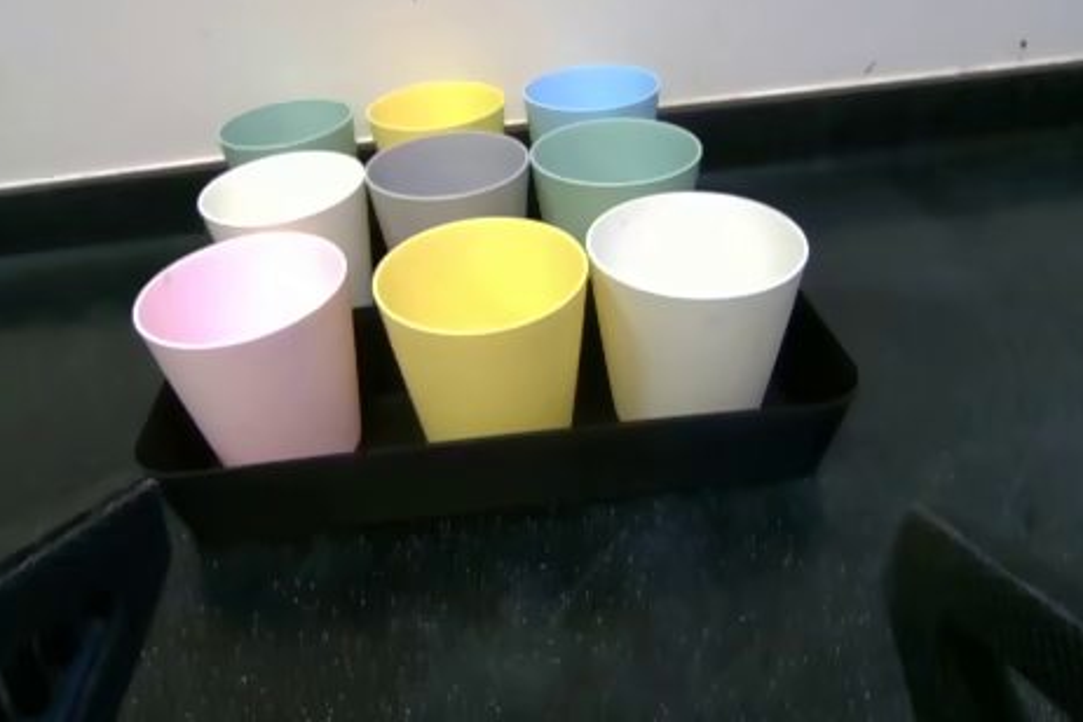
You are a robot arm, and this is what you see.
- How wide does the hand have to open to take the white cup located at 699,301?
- 6.7 centimetres.
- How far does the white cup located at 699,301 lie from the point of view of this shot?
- 24.2 centimetres.
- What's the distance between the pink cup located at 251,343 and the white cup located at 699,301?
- 14.5 centimetres.
